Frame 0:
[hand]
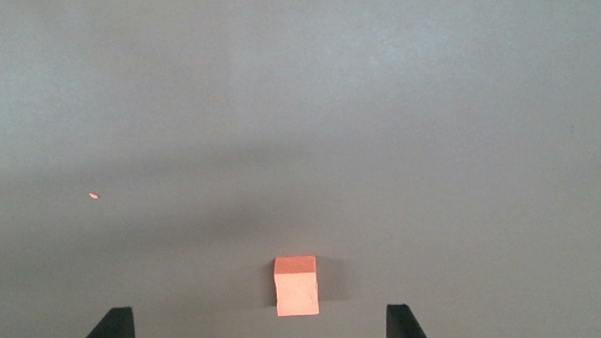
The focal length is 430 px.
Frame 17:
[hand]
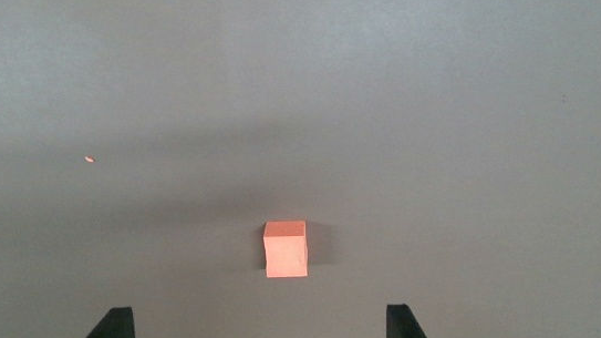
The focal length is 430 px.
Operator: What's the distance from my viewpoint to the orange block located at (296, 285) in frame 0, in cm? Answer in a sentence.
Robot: The camera is separated from the orange block located at (296, 285) in frame 0 by 58.8 centimetres.
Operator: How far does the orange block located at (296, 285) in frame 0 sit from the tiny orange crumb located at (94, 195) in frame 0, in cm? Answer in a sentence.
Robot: A straight line from the tiny orange crumb located at (94, 195) in frame 0 to the orange block located at (296, 285) in frame 0 would be 33.3 centimetres long.
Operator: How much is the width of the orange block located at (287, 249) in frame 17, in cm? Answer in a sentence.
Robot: For the orange block located at (287, 249) in frame 17, the width is 6.3 centimetres.
